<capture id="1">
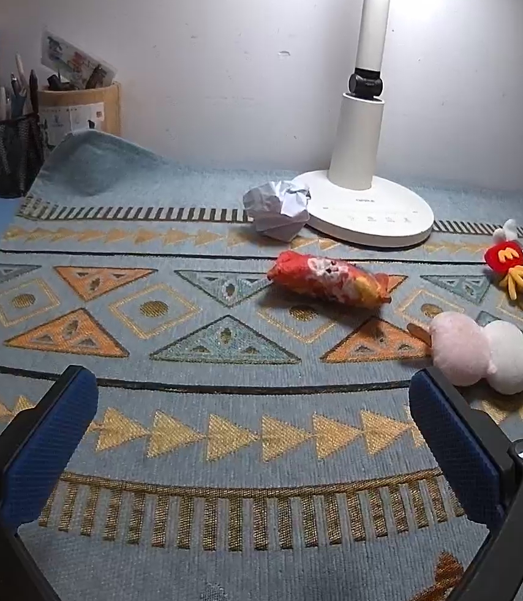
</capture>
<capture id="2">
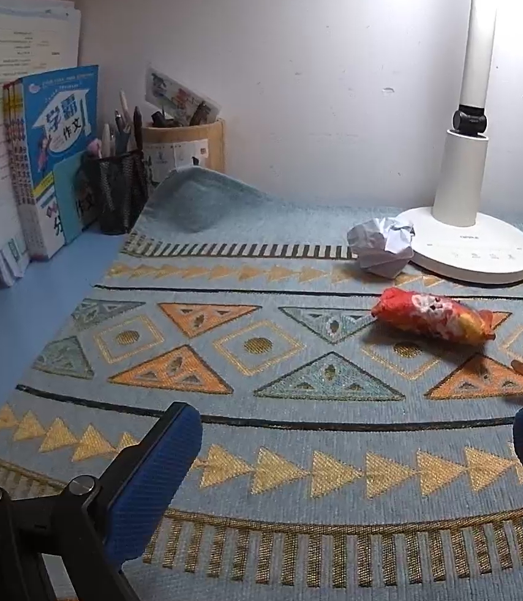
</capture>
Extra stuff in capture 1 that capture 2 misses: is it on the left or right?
right
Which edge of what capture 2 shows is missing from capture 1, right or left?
left
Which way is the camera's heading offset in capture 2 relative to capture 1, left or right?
left
